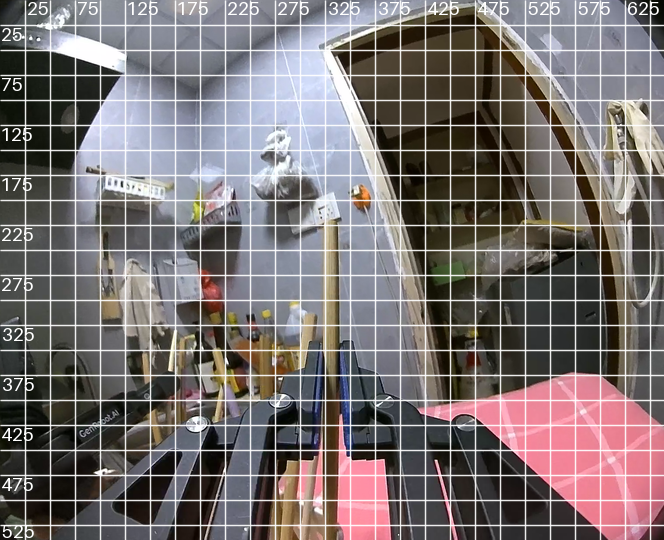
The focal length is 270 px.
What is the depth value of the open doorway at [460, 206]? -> Around 182.6 cm.
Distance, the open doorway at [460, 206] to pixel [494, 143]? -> Around 59.2 cm.
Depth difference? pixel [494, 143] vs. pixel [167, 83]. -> Around 62.1 cm.
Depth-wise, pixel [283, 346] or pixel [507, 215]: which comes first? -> Pixel [283, 346].
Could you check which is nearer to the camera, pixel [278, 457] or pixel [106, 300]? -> Pixel [278, 457].
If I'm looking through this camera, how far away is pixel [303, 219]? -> Around 84.9 cm.
